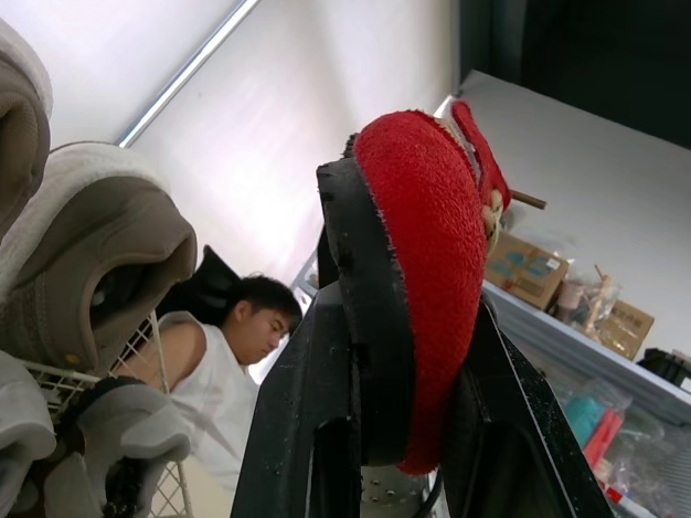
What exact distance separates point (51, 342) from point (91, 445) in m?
0.057

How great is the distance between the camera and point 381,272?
66 millimetres

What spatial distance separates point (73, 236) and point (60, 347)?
0.194 ft

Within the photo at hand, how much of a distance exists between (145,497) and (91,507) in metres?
0.035

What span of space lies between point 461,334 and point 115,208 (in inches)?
9.01

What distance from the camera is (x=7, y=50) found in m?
0.179

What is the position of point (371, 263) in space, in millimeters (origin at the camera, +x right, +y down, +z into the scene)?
(4, 1, 67)

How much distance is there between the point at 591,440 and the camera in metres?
1.356

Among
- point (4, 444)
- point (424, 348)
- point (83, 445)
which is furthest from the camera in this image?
point (83, 445)

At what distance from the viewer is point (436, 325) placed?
63 millimetres

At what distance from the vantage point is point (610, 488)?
51.48 inches

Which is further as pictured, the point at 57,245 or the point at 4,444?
the point at 57,245

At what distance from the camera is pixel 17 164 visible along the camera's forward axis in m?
0.175

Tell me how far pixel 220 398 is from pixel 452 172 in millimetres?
1056

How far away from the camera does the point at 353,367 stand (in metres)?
0.063

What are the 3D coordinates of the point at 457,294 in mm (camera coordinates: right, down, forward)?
(17, 5, 64)

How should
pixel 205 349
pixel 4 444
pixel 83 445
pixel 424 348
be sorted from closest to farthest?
pixel 424 348, pixel 4 444, pixel 83 445, pixel 205 349

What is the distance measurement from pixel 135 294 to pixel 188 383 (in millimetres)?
794

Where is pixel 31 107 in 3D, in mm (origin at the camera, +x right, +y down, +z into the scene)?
(-126, -61, 173)

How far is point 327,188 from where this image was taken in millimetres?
79

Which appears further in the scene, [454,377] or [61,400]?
[61,400]

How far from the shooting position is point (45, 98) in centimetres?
19.5
